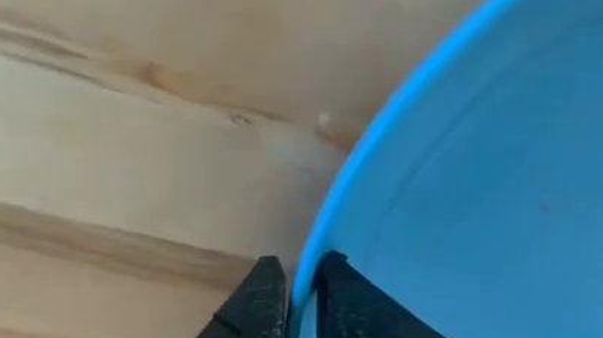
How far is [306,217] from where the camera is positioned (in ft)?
0.398

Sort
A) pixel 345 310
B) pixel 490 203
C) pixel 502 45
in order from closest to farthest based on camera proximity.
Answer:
pixel 345 310
pixel 502 45
pixel 490 203

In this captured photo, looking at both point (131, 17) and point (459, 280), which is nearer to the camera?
point (131, 17)

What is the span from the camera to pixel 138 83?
3.95 inches

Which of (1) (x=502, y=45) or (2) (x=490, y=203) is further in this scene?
(2) (x=490, y=203)

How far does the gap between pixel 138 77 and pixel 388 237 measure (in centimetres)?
6.9

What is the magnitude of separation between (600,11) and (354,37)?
47 mm

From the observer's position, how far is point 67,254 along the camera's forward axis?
0.390ft

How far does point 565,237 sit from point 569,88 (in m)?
0.040

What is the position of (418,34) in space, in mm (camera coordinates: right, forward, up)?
(23, 103, 27)

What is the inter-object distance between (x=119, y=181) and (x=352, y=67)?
2.33 inches

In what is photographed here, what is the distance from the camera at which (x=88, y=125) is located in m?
0.103

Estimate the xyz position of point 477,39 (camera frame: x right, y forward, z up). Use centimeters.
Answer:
(3.3, 9.7, 2.5)

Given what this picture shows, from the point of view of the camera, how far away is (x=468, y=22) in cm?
9.9

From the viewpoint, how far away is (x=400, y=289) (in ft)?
0.416

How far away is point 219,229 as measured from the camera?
120mm

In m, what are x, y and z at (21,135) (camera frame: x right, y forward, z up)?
(-0.063, 0.103, 0.008)

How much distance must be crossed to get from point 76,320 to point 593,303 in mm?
144

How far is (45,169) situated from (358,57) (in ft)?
0.247

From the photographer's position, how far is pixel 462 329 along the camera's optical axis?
136 millimetres

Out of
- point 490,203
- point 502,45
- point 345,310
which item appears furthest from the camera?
point 490,203

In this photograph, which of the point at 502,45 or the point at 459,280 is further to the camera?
the point at 459,280

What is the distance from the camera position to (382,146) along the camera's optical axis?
0.104 m
